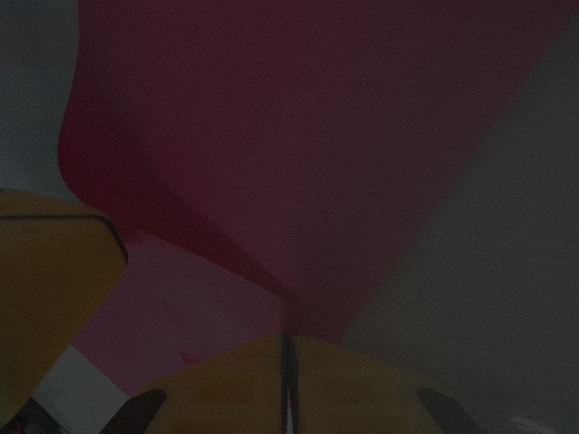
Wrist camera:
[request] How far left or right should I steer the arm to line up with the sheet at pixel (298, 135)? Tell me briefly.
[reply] Just about 0.1 centimetres right.
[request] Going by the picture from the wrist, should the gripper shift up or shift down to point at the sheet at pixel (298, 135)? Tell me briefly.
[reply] That's a move up.
